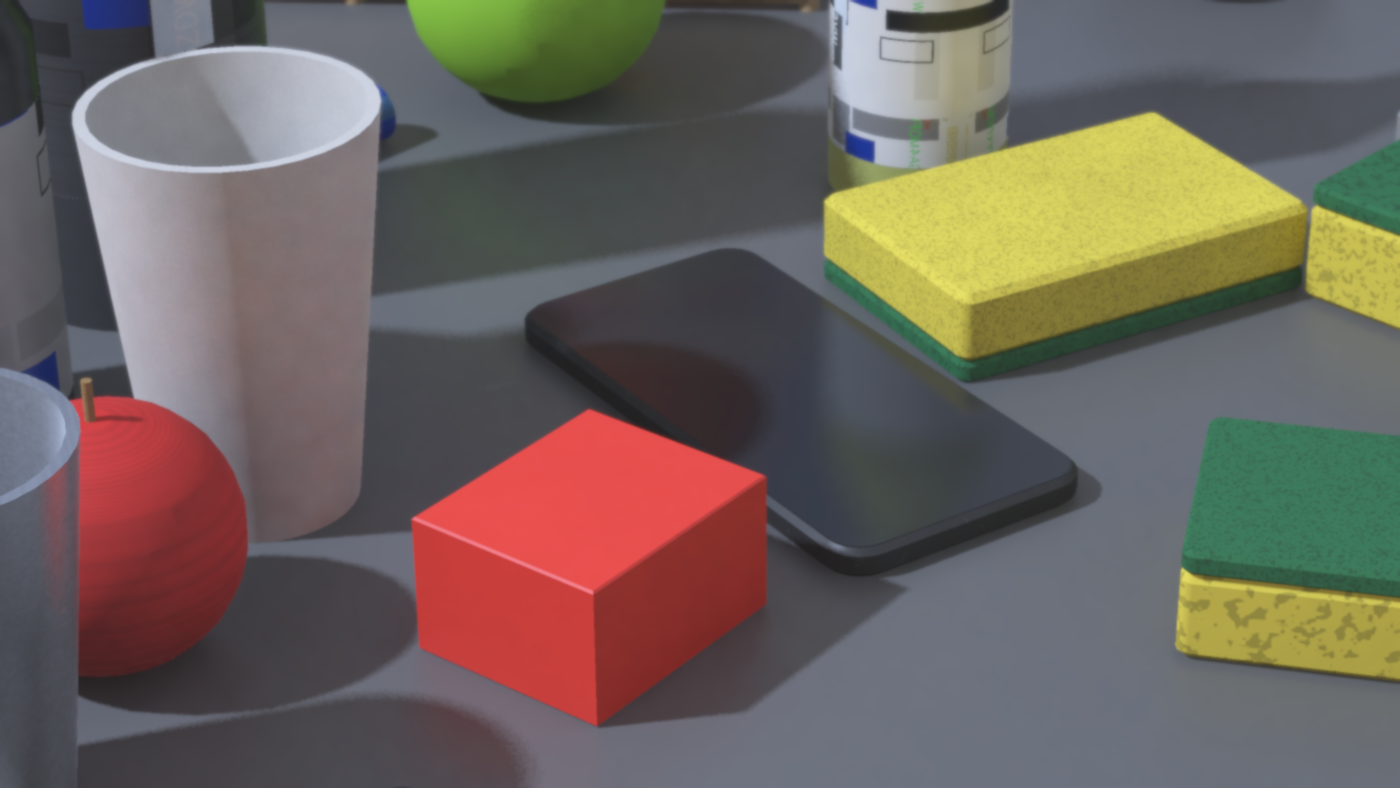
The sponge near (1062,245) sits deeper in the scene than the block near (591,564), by 15.9 cm.
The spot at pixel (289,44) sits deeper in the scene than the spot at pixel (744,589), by 31.0 cm.
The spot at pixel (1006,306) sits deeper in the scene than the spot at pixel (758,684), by 11.8 cm.
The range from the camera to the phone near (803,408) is 87.3 cm.
